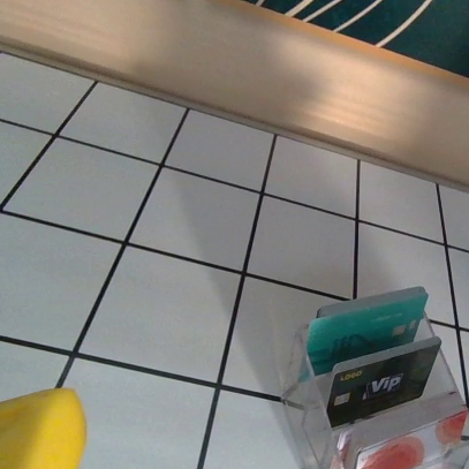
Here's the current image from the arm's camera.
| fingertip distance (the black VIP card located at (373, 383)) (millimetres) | 218 |
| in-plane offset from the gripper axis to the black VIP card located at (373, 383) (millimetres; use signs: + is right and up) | (46, -141) |
